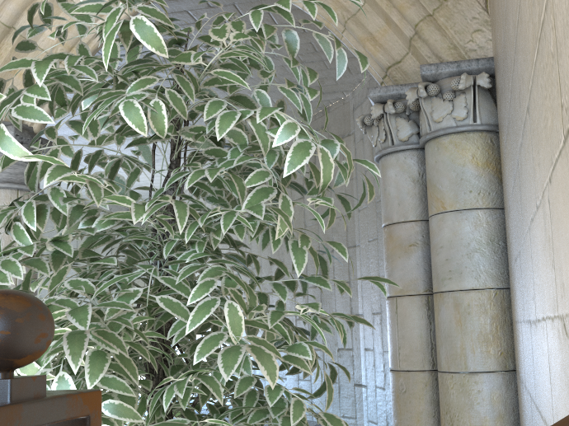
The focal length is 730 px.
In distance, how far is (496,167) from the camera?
6.89 feet

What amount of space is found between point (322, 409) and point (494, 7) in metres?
6.40

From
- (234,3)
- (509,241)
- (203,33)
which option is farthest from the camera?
(203,33)

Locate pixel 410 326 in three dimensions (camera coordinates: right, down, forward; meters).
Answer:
(0.39, 0.35, 2.23)

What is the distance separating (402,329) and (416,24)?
95cm

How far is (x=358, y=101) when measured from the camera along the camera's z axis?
7.19 metres

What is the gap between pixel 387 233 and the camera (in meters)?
2.34

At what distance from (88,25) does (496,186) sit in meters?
1.22

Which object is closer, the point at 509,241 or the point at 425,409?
the point at 509,241

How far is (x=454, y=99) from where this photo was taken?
2.12 metres

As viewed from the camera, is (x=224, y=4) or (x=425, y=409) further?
(x=224, y=4)

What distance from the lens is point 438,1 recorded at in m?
2.25

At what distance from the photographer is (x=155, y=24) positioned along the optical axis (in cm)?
120

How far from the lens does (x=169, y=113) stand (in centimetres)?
112

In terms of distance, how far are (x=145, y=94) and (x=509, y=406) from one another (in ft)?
4.68

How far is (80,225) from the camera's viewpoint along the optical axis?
1.15 metres

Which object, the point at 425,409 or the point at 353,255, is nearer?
the point at 425,409

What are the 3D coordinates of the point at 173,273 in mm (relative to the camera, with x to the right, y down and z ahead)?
(-151, 82, 1010)

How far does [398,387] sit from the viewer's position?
2.24m

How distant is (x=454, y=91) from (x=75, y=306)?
5.01ft

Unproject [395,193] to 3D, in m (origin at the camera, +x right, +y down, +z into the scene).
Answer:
(0.35, -0.06, 2.32)

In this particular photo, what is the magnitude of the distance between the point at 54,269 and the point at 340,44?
599 mm

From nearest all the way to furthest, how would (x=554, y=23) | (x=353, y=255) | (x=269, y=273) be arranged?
(x=554, y=23), (x=353, y=255), (x=269, y=273)
